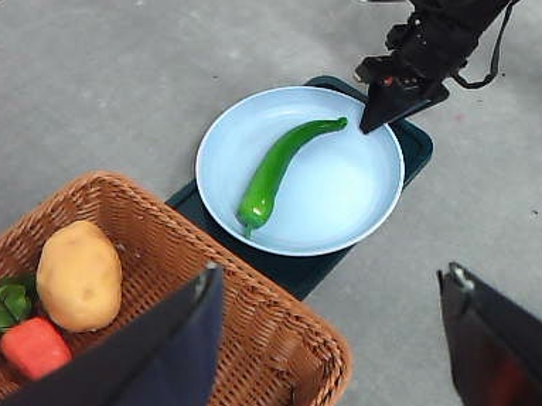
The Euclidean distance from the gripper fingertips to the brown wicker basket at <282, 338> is 0.395 m.
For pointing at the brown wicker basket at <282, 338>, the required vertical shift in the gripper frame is down.
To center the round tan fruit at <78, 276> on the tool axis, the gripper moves 0.196 m to the left and 0.187 m down.
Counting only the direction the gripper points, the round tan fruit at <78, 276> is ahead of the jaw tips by 0.314 m.
